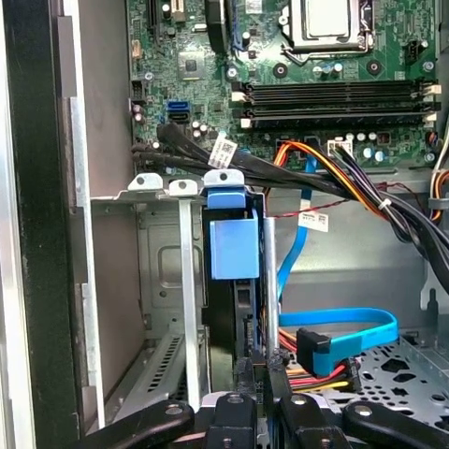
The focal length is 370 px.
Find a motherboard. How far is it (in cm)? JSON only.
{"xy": [266, 72], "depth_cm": 29.3}
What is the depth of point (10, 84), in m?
0.14
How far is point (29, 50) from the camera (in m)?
0.14
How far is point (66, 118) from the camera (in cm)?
14.8
